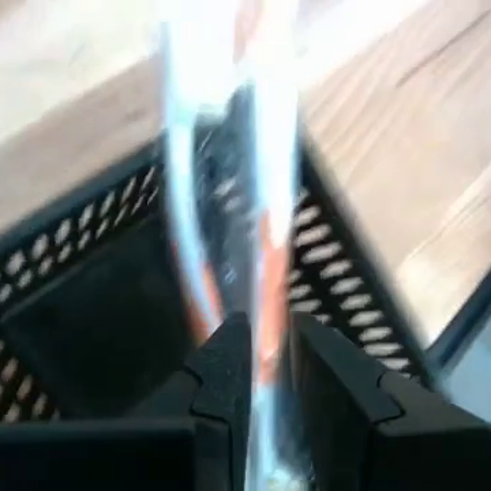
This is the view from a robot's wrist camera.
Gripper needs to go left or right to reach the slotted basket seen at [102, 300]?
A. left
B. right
A
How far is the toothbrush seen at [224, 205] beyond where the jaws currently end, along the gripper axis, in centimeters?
1.8 centimeters
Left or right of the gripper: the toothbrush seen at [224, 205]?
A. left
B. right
A
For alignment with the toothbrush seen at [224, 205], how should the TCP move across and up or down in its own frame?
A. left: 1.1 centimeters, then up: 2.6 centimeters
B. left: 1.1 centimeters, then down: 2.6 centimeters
A
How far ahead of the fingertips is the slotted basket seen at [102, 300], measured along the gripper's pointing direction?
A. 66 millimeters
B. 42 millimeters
B
